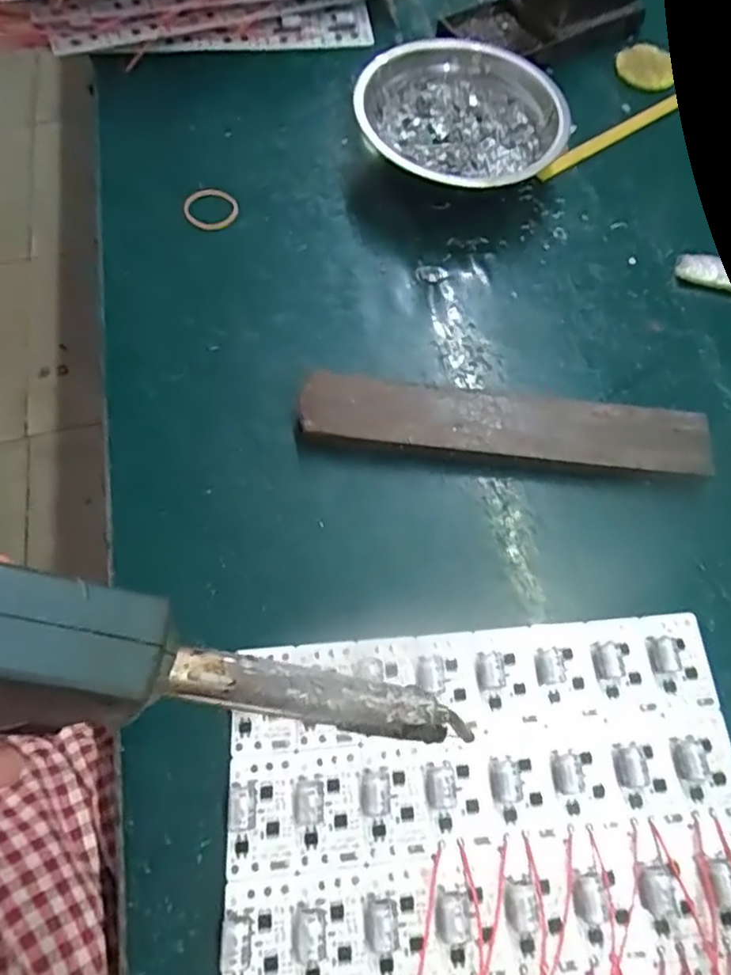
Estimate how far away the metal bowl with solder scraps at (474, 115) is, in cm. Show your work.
Edge pixels: (354, 114), (570, 114)
Real size ~ 13.1 cm
Size in pixels = 570 - 354 = 216 px
Focal length ~ 630 px
Distance = focal length * real size / size in pixels = 630 * 13.1 / 216 = 38.2 cm
